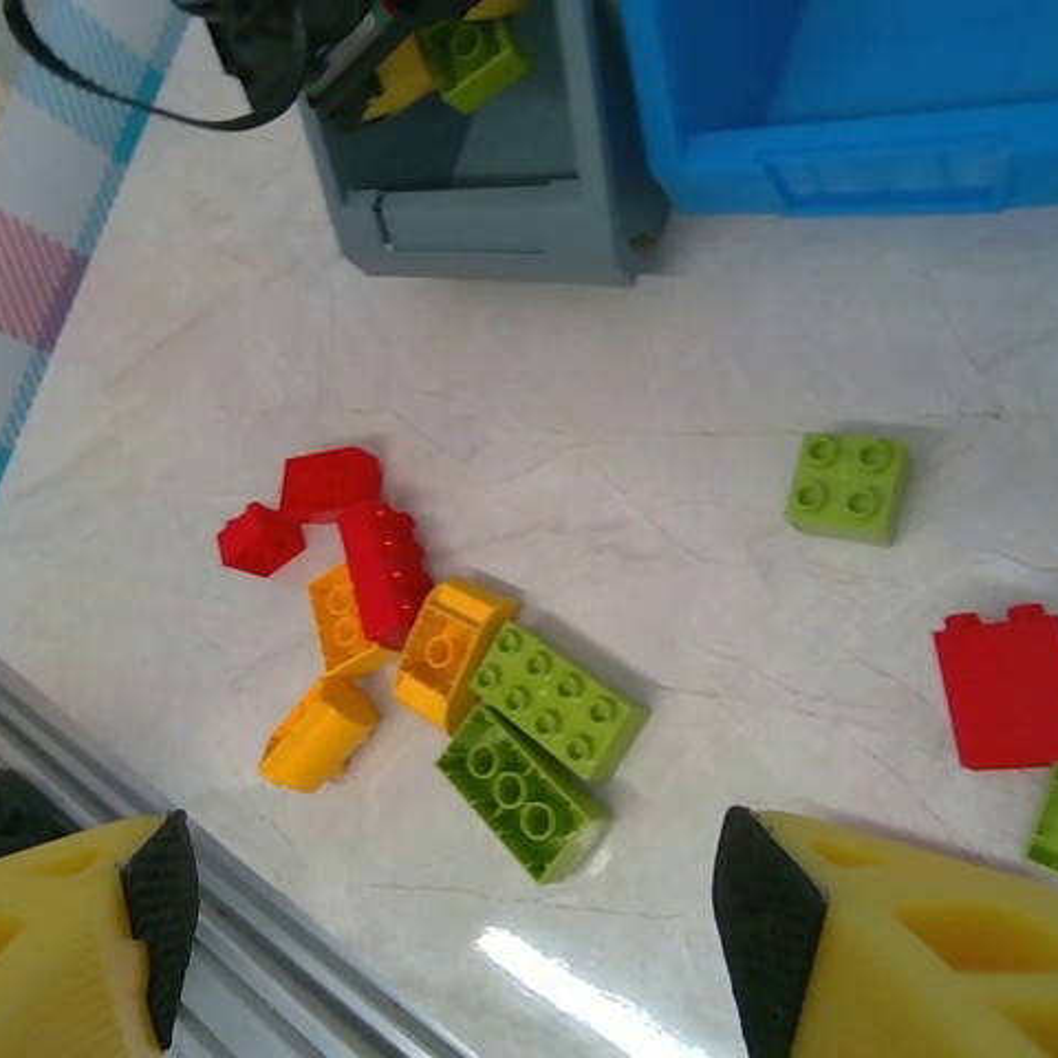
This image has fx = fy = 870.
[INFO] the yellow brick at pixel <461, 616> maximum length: 5.7 cm
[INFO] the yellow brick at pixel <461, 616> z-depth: 35.7 cm
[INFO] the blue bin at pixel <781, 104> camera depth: 34.8 cm
